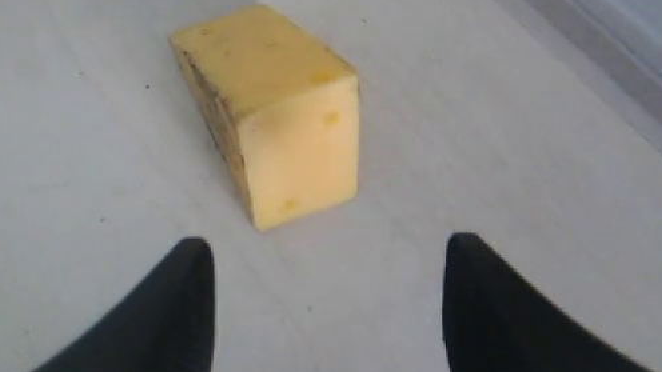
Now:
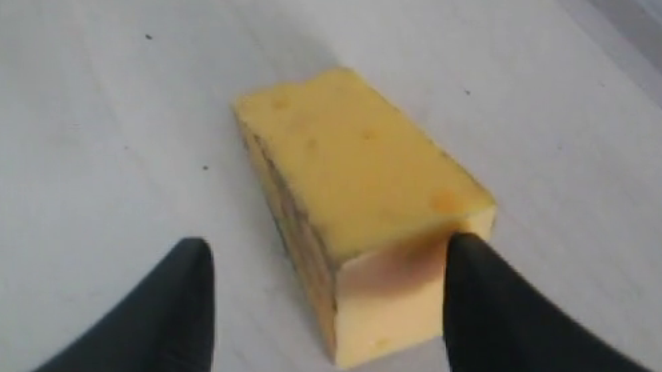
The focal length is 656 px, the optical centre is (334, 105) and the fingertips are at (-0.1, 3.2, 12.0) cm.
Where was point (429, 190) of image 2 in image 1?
[310, 71]
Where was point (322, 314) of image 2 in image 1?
[240, 180]
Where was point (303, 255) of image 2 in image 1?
[223, 136]
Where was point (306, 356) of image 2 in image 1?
[236, 225]
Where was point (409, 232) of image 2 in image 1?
[293, 96]
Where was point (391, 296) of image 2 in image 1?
[290, 153]
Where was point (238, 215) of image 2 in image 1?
[175, 120]
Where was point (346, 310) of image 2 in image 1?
[251, 163]
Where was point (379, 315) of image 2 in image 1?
[283, 172]
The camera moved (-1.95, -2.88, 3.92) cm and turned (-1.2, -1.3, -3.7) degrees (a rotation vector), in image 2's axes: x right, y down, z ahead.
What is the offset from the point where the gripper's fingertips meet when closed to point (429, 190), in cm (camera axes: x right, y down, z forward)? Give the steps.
Match in image 1: (310, 71)
Lens distortion: small
Corrected for the turn = (310, 71) rotated by (1.2, 1.3, 3.7) degrees = (328, 56)
Shift in y = 56 - 190 = -134 px
Pixels from centre = 56 - 105 = -49 px
Depth = (focal length * move down - pixels from centre * move ahead) / shift = (656 * (-2.88) - (-49) * 3.92) / (-134) = (-1889.28 - (-192.08)) / (-134) = -1697.2 / (-134) = 12.7 cm
Right of the camera = (x - centre x) * depth / focal length = (429 - 334) * 12.7 / 656 = 1.8 cm
Down from the camera = (y - centre y) * depth / focal length = (190 - 105) * 12.7 / 656 = 1.6 cm
Offset = (right, down, depth) - fingertips = (1.8, 1.6, 12.7) - (-0.1, 3.2, 12.0) = (1.9, -1.6, 0.7) cm
Is that point where the fingertips would close? maybe
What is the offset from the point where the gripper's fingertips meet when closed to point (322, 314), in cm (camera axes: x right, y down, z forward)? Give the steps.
Match in image 1: (240, 180)
Lens distortion: small
Corrected for the turn = (240, 180) rotated by (1.2, 1.3, 3.7) degrees = (251, 160)
Shift in y = 160 - 314 = -154 px
Pixels from centre = 160 - 105 = 55 px
Depth = (focal length * move down - pixels from centre * move ahead) / shift = (656 * (-2.88) - 55 * 3.92) / (-154) = (-1889.28 - 215.6) / (-154) = -2104.88 / (-154) = 13.7 cm
Right of the camera = (x - centre x) * depth / focal length = (322 - 334) * 13.7 / 656 = -0.3 cm
Down from the camera = (y - centre y) * depth / focal length = (314 - 105) * 13.7 / 656 = 4.4 cm
Offset = (right, down, depth) - fingertips = (-0.3, 4.4, 13.7) - (-0.1, 3.2, 12.0) = (-0.2, 1.2, 1.7) cm
Is that point where the fingertips would close? maybe
